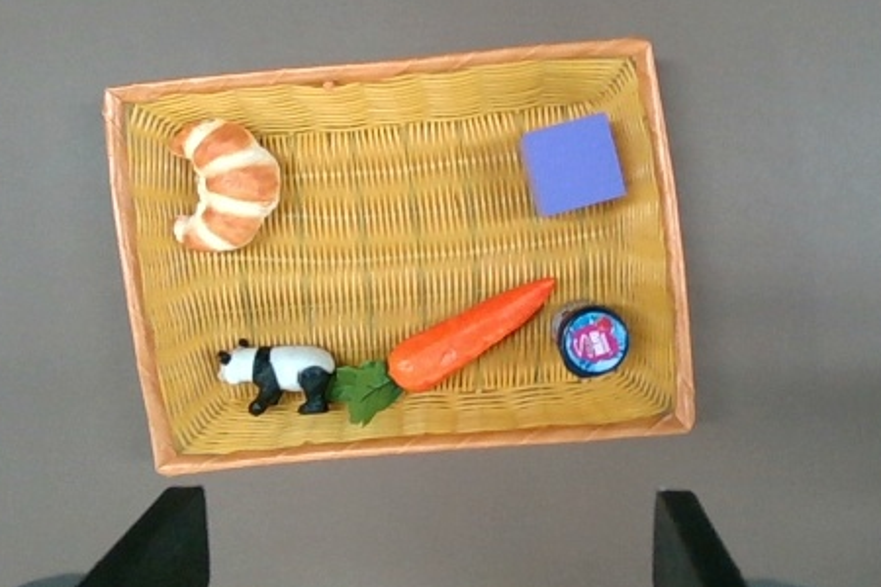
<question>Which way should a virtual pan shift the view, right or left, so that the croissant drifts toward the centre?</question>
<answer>left</answer>
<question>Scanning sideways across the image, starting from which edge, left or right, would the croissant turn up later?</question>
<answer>right</answer>
